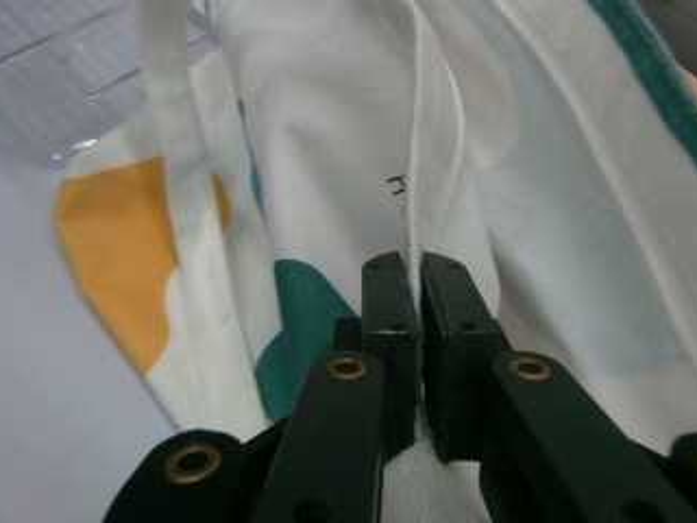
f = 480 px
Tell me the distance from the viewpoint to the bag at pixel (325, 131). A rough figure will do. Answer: Depth: 17 centimetres.
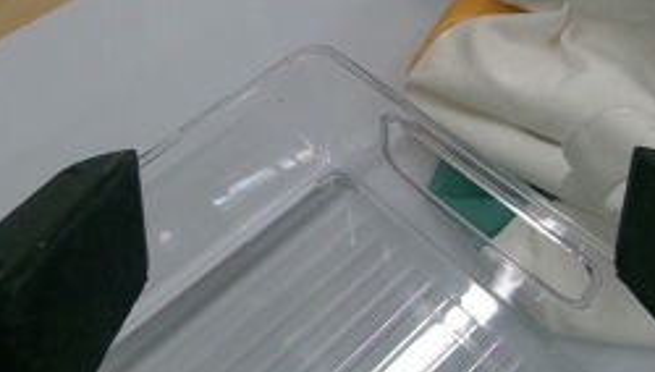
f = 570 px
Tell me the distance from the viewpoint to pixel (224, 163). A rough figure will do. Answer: Depth: 28 centimetres.
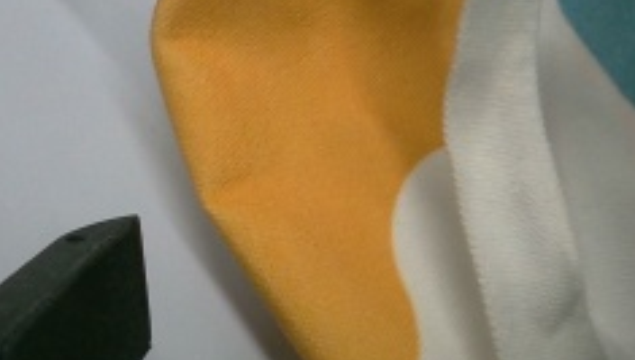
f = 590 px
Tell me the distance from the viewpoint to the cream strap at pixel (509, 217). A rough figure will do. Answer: Depth: 12 centimetres.
